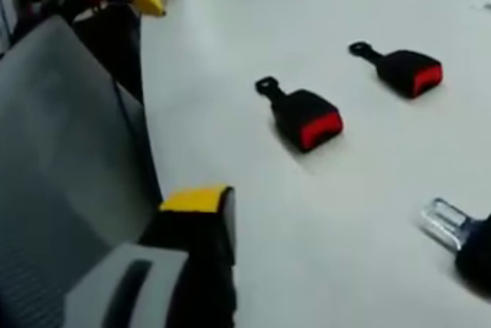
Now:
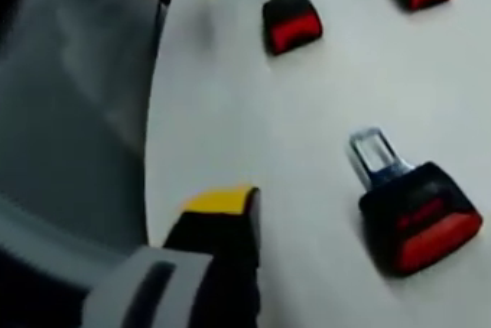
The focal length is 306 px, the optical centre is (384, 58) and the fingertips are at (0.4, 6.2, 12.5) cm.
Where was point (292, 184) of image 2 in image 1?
[380, 260]
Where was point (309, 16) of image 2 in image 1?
[331, 114]
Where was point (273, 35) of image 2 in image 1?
[299, 135]
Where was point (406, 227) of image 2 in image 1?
out of view
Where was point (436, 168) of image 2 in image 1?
out of view
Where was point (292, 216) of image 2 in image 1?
[395, 283]
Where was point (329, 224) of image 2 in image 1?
[428, 280]
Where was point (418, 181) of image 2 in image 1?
out of view
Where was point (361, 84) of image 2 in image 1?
[399, 166]
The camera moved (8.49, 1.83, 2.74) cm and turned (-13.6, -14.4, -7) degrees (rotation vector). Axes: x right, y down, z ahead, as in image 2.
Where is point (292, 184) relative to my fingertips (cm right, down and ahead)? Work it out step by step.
Same point in image 1: (380, 260)
Lens distortion: noticeable, but triangulation still works here
Without the rotation = (380, 260) rotated by (13.6, 14.4, 7) degrees = (436, 174)
Parallax in x = 436 - 292 = 144 px
Pixels from centre = 436 - 384 = 52 px
Depth = (focal length * move right - pixels from centre * move ahead) / parallax = (306 * 8.49 - 52 * 2.74) / 144 = (2597.94 - 142.48) / 144 = 2455.46 / 144 = 17.1 cm
Right of the camera: about -5.7 cm
Down from the camera: about 7.8 cm
Offset = (right, down, depth) - fingertips = (-5.7, 7.8, 17.1) - (0.4, 6.2, 12.5) = (-6.1, 1.6, 4.6) cm
If I closed now, would that point be between the fingertips? no
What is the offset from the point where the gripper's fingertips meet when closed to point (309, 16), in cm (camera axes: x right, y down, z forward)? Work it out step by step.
Same point in image 1: (331, 114)
Lens distortion: small
Without the rotation = (331, 114) rotated by (13.6, 14.4, 7) degrees = (407, 38)
Parallax in x = 407 - 309 = 98 px
Pixels from centre = 407 - 384 = 23 px
Depth = (focal length * move right - pixels from centre * move ahead) / parallax = (306 * 8.49 - 23 * 2.74) / 98 = (2597.94 - 63.02) / 98 = 2534.92 / 98 = 25.9 cm
Right of the camera: about -6.5 cm
Down from the camera: about -3.6 cm
Offset = (right, down, depth) - fingertips = (-6.5, -3.6, 25.9) - (0.4, 6.2, 12.5) = (-6.9, -9.8, 13.4) cm
If I closed now, would that point be between the fingertips? no
